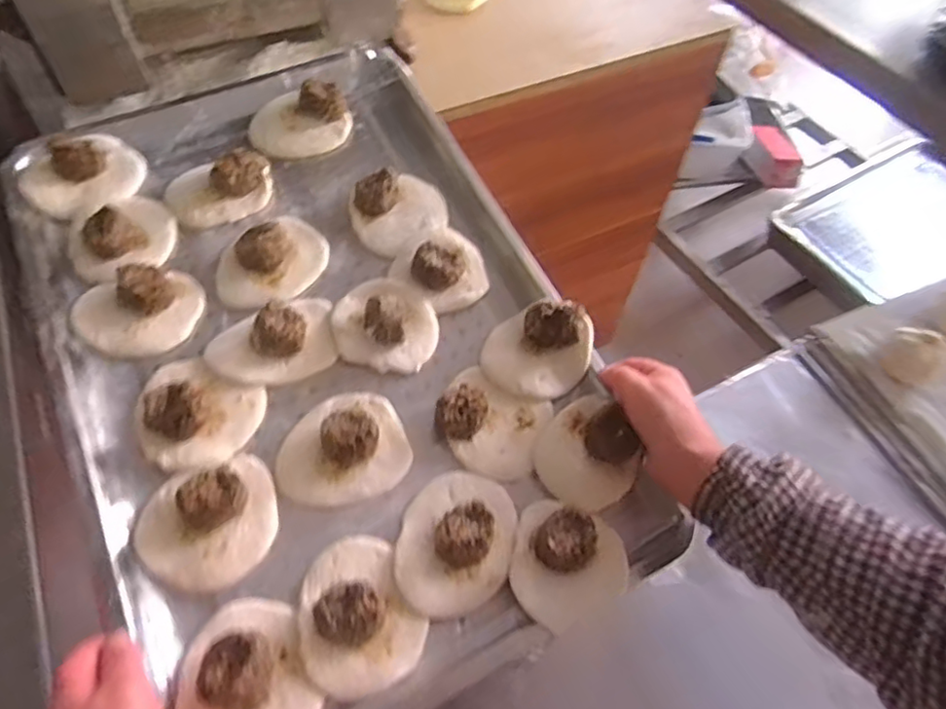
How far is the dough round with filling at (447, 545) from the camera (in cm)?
42.6
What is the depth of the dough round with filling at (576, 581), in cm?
42.7
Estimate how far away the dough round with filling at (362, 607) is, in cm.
39.4
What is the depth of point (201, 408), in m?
0.440
